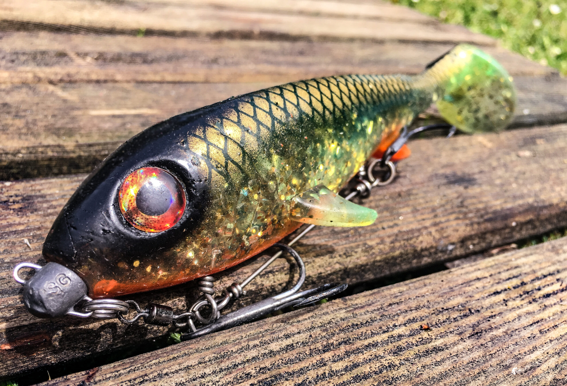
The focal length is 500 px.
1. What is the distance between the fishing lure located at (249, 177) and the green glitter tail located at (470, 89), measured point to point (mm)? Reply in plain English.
That's roughly 118 millimeters.
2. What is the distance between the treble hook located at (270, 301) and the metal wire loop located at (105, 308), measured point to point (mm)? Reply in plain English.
That's roughly 44 millimeters.
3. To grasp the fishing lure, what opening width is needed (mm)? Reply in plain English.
Best guess: 43 millimeters.
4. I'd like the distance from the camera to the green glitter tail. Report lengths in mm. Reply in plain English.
Maybe 202 millimeters.
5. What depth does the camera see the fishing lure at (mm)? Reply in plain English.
129 millimeters, roughly.
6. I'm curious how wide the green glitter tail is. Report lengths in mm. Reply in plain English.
Looks like 31 millimeters.
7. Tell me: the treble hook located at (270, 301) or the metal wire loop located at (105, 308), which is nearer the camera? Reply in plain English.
The metal wire loop, it seems.
